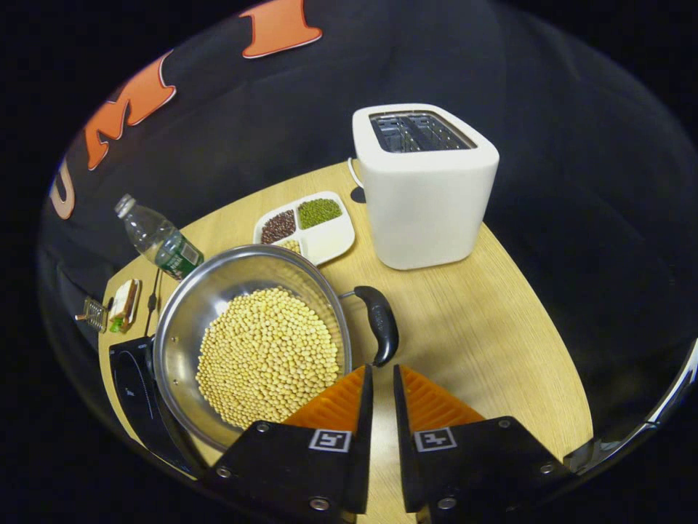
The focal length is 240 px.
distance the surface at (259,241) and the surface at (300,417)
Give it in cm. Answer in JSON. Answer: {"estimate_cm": 34}
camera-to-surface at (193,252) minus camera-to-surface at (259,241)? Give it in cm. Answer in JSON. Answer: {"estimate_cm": -9}
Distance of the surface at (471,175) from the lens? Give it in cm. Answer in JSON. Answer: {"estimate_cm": 15}
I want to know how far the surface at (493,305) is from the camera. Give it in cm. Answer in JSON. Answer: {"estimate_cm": 22}
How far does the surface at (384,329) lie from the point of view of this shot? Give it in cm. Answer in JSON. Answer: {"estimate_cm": 17}
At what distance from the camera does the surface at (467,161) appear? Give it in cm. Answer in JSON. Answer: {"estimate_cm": 15}
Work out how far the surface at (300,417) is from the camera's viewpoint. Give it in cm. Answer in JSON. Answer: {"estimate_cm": 8}
